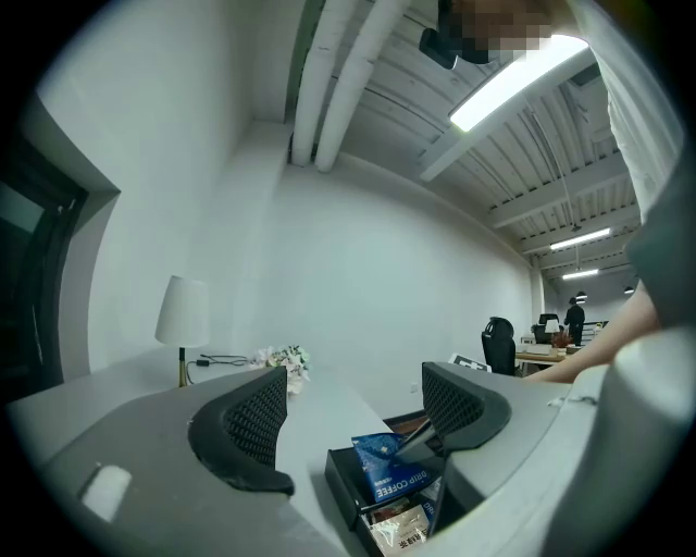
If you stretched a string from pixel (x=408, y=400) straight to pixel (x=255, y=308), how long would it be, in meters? I'd say 1.548 meters.
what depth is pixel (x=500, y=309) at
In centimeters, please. Estimated at 190.7 centimeters.
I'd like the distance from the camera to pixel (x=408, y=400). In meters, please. 1.285 meters, roughly.
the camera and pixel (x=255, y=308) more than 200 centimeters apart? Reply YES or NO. NO
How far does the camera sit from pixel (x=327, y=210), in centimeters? 127.7 centimeters.
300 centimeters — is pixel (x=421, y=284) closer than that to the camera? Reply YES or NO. YES
